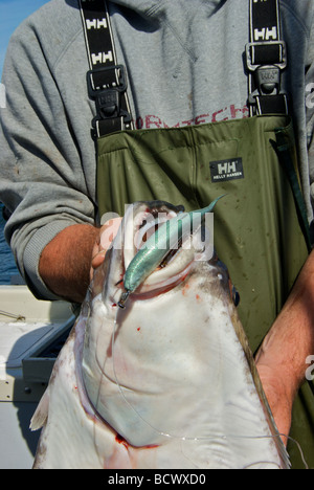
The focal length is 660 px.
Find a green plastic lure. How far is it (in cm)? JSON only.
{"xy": [158, 249], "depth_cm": 64.8}
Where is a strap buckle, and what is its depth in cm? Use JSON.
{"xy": [267, 76], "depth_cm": 101.8}
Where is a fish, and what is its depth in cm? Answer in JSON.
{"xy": [158, 366], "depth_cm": 68.2}
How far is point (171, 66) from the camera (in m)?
1.09
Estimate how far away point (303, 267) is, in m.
1.04
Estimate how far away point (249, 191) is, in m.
1.02
